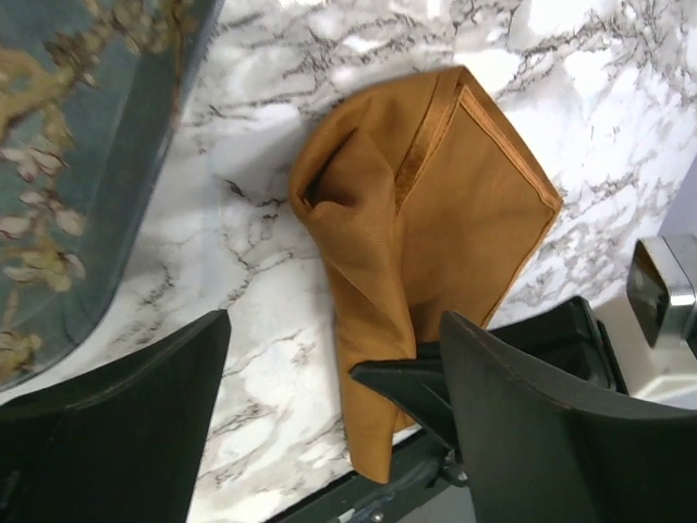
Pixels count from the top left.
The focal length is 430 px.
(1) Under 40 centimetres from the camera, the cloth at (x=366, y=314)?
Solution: yes
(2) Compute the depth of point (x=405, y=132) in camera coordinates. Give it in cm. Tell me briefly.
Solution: In camera coordinates, point (x=405, y=132) has a depth of 18.7 centimetres.
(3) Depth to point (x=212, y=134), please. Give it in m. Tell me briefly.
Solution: Point (x=212, y=134) is at a depth of 0.154 metres.
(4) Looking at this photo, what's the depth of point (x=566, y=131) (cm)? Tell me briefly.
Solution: Point (x=566, y=131) lies at roughly 30.1 centimetres from the camera.
